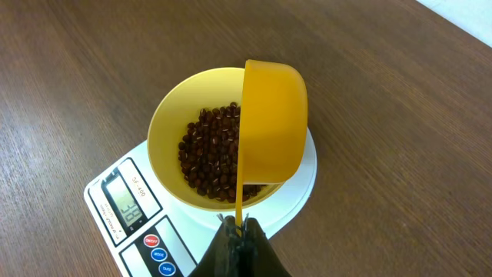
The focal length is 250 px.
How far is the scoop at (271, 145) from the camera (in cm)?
10.8
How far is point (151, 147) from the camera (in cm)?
19.3
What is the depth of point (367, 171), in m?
0.26
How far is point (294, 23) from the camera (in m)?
0.35
